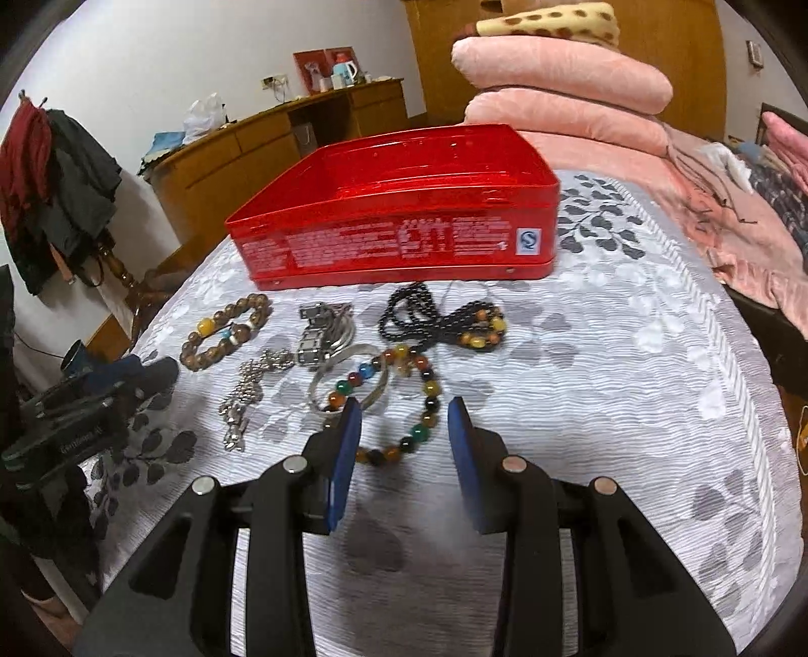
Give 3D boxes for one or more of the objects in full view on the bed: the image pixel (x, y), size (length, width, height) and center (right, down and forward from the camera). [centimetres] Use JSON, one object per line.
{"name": "silver metal watch", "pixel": [331, 328], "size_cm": [5.3, 2.5, 2.4], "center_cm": [-4.7, -0.1, 18.3]}

